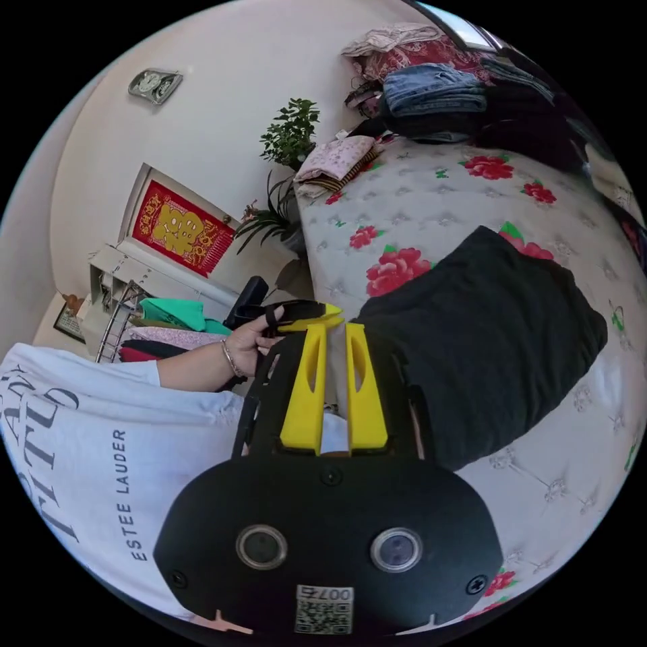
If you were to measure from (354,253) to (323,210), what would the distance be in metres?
0.358

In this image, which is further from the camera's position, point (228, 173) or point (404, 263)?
point (228, 173)

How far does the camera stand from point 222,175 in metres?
1.092

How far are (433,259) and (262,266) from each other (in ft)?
6.863

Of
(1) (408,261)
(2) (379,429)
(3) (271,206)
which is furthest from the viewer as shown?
(3) (271,206)

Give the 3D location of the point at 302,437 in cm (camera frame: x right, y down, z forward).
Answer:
(-0.8, 3.8, 6.1)

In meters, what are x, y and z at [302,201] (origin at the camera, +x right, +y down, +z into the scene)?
(-0.115, -0.688, 0.867)

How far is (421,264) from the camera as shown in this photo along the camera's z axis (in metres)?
0.331

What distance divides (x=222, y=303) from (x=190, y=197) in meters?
1.336

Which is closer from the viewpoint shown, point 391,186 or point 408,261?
point 408,261

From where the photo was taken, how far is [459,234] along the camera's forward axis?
295mm

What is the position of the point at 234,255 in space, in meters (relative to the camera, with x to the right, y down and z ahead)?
(-1.025, -0.856, 1.926)

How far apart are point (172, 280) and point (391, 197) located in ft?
7.841

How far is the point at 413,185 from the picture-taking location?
0.424 m

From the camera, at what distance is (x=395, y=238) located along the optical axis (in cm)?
39.6

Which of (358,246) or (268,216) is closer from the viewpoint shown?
(358,246)

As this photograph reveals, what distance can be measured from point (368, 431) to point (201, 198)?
2152mm

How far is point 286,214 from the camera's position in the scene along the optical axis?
4.887ft

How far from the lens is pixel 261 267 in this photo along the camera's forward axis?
6.850ft

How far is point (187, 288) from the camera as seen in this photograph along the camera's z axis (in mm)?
1962

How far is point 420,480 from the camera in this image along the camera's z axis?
0.135 ft

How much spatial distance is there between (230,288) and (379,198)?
2247 millimetres

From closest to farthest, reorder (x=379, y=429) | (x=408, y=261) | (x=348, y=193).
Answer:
(x=379, y=429) → (x=408, y=261) → (x=348, y=193)
